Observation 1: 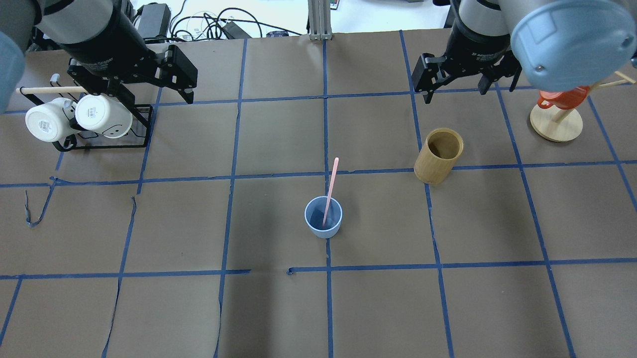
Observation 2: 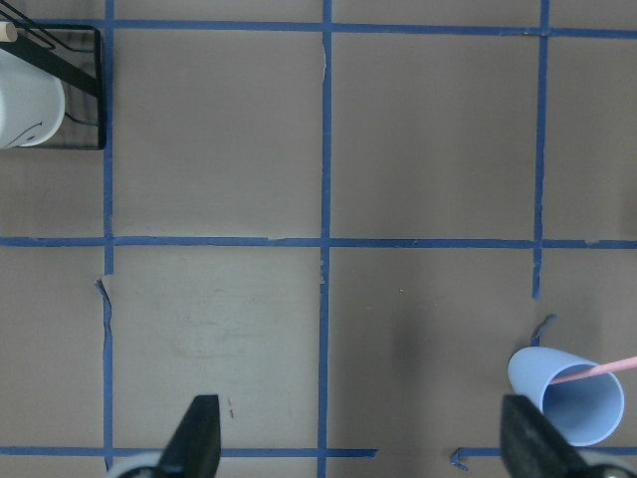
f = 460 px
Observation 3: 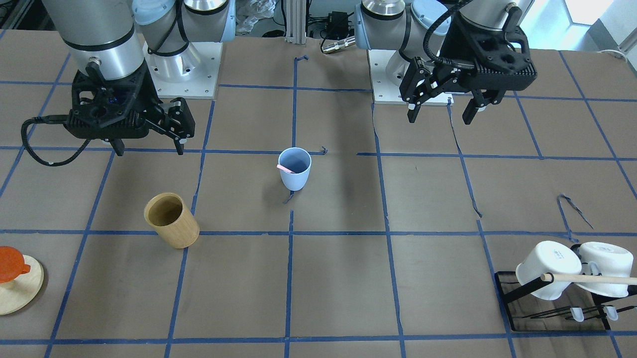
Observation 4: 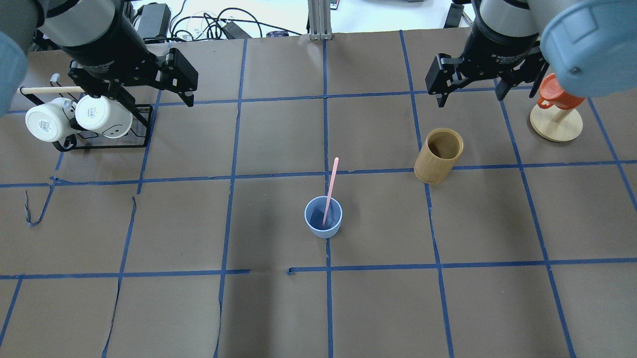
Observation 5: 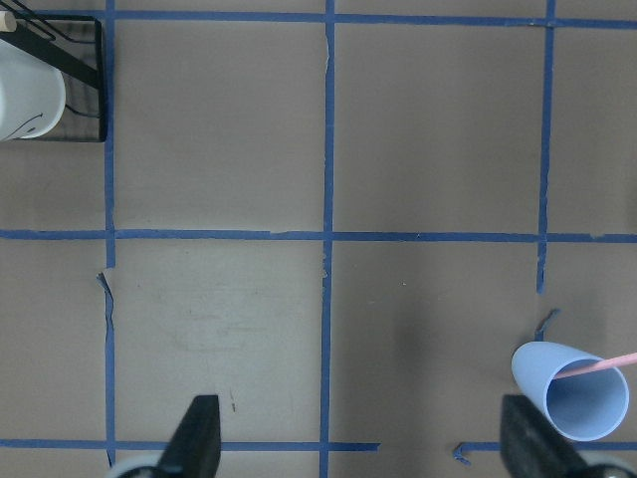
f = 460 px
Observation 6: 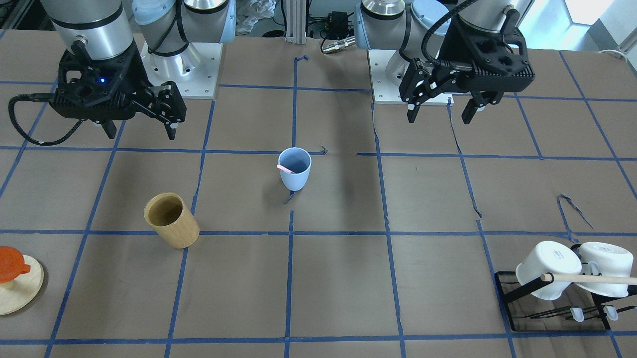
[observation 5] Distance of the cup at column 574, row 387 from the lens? 0.482m.
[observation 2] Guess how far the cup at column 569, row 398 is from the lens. 0.482m, roughly.
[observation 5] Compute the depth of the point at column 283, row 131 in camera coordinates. 0.510m or so.
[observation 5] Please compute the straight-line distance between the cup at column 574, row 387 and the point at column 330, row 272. They're about 0.283m apart.
